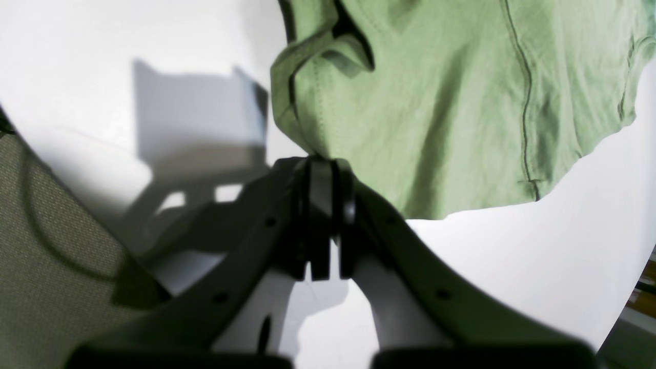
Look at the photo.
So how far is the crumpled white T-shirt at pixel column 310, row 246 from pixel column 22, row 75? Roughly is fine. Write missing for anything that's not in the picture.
missing

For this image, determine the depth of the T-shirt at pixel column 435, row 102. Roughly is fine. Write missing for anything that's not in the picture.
Roughly 15 cm.

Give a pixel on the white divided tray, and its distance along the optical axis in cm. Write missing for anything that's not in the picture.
missing

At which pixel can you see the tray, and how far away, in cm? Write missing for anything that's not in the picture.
missing

